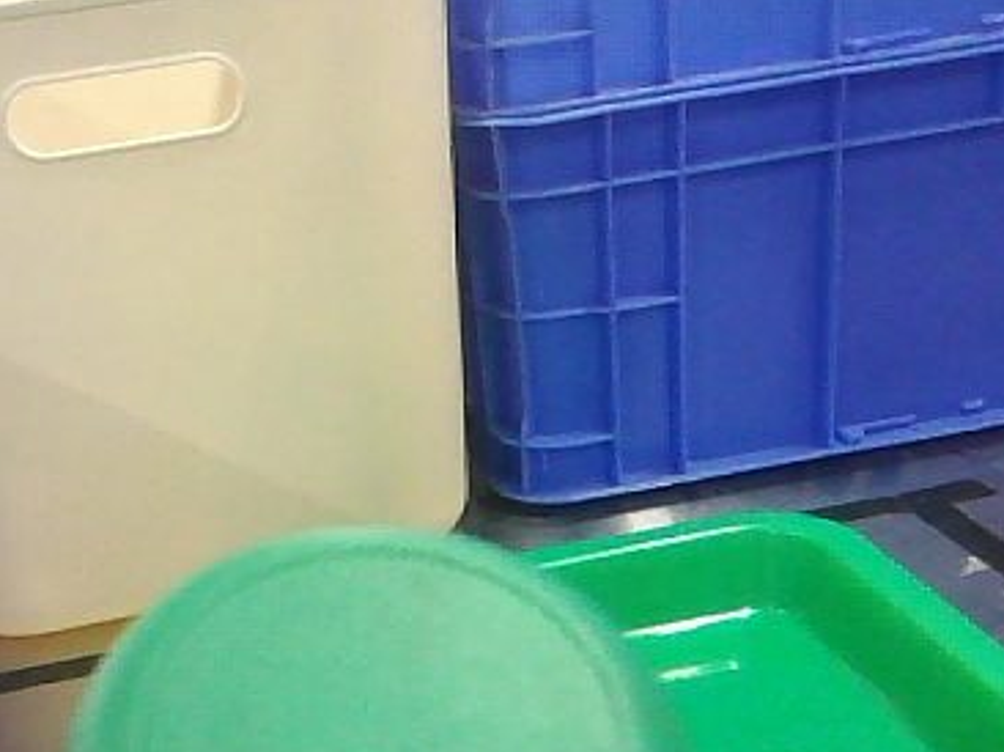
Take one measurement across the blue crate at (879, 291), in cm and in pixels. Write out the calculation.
True size ≈ 16.0 cm
Edges: (847, 65), (900, 440)
Size in the image = √((900 - 847)² + (440 - 65)²) = 379 px
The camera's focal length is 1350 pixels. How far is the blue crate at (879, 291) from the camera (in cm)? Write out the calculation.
Depth = focal length × true size / size in the image = 1350 × 16.0 / 379 = 57.0 cm
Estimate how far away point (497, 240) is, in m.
0.532
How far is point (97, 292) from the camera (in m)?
0.470
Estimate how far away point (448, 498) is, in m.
0.554
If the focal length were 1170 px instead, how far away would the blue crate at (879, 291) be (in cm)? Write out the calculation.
Depth = focal length × true size / size in the image = 1170 × 16.0 / 379 = 49.4 cm
